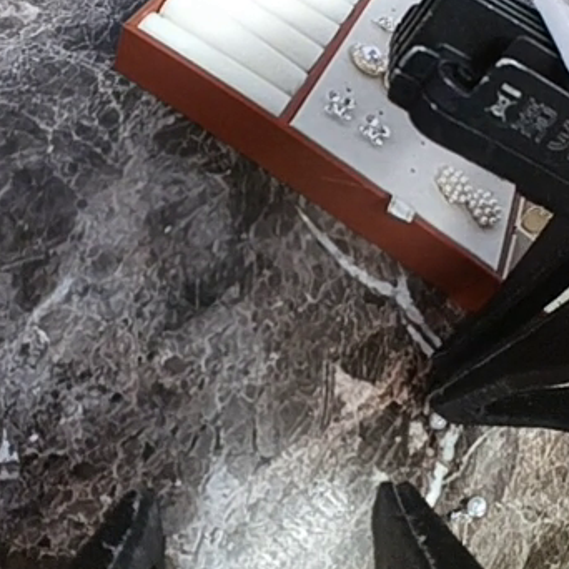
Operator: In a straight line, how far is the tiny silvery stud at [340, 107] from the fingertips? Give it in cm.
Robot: 13.5
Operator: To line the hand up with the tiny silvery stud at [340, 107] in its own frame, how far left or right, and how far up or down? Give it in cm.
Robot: right 2.5 and up 4.2
